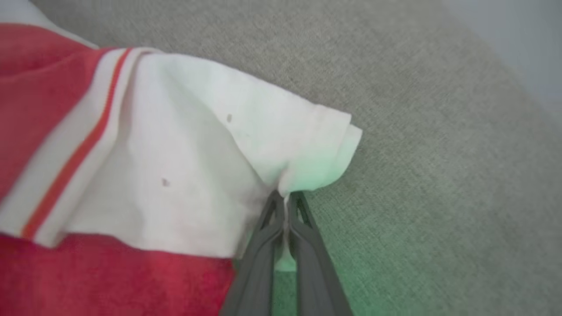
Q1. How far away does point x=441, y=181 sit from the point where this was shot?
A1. 5.6 in.

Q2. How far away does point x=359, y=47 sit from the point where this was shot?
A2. 6.1 in.

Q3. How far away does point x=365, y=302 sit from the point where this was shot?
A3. 5.0 in.

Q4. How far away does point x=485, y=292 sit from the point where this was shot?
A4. 5.1 in.

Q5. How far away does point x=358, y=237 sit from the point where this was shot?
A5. 5.2 in.

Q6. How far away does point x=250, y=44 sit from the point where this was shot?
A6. 6.0 in.

